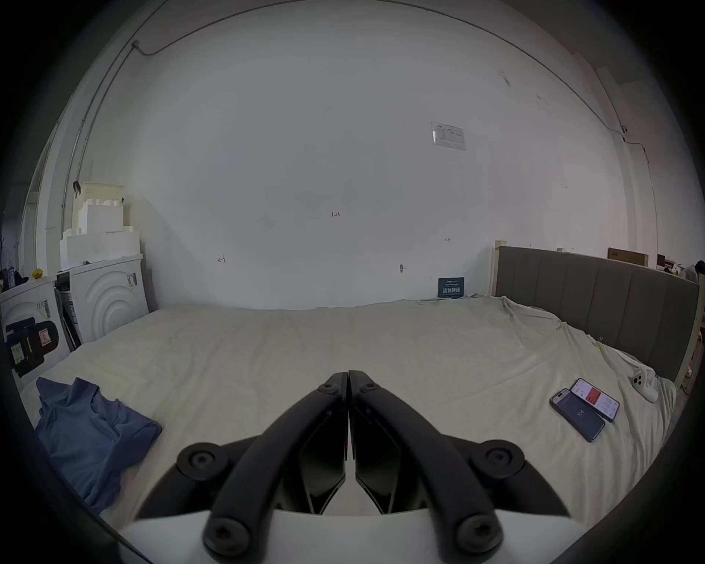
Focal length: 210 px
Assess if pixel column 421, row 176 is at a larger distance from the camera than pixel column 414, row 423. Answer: yep
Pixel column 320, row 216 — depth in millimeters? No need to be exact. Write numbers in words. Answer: one thousand six millimetres
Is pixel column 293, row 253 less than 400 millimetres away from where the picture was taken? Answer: nope
